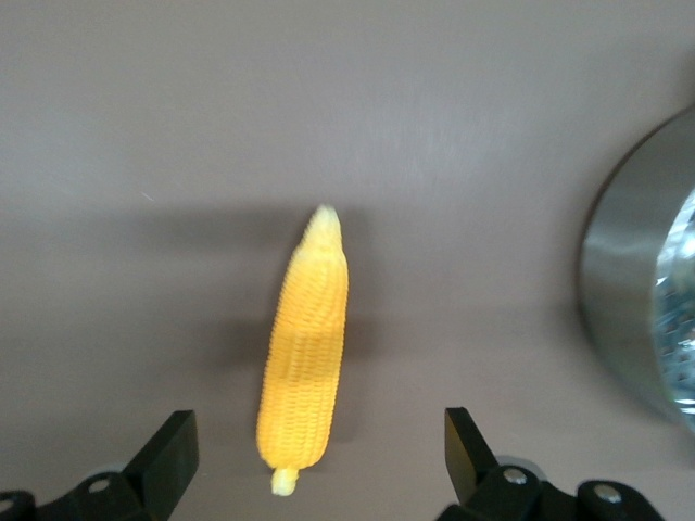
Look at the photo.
the corn observed depth:
26.4 centimetres
the corn offset left or right:
Left 1.8 centimetres
